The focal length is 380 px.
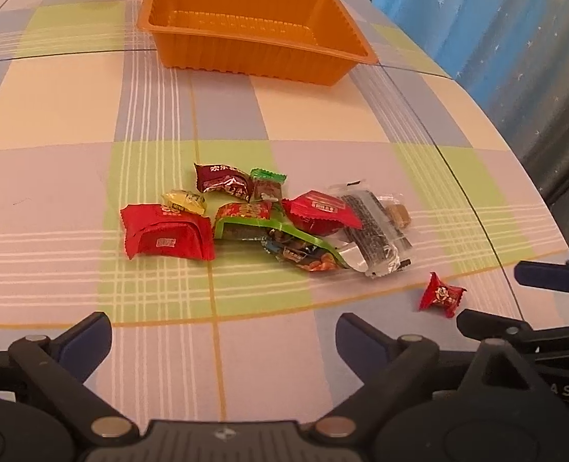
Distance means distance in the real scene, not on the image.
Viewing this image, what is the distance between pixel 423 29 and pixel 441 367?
1.055 m

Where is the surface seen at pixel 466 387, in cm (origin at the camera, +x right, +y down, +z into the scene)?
(4.1, 3.4, 7.2)

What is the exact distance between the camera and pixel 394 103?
477 millimetres

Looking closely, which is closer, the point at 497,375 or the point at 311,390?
the point at 497,375

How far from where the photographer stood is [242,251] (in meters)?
0.282

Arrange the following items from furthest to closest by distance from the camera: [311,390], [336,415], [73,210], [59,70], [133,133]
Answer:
[59,70]
[133,133]
[73,210]
[311,390]
[336,415]

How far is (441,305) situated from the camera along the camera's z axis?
0.290 metres

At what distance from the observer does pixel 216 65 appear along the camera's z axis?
40.2 cm

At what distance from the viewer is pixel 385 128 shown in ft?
1.426

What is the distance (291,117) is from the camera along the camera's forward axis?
396mm

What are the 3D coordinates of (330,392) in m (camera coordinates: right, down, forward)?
(0.033, 0.105, 0.236)

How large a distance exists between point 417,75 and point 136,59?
42.0cm

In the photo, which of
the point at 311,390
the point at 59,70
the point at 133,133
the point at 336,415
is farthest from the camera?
the point at 59,70

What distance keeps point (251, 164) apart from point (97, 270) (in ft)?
0.542

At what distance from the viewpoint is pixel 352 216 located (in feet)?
0.888

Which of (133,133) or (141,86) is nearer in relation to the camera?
(133,133)

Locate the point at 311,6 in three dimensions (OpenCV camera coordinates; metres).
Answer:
(0.052, -0.337, 0.513)

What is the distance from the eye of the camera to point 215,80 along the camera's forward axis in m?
0.405

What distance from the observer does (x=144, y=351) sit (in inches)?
8.60

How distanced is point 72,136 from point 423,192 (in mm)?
349

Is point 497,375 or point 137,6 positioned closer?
point 497,375

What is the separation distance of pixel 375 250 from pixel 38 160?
0.291 m

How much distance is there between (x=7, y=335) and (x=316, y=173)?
11.32 inches
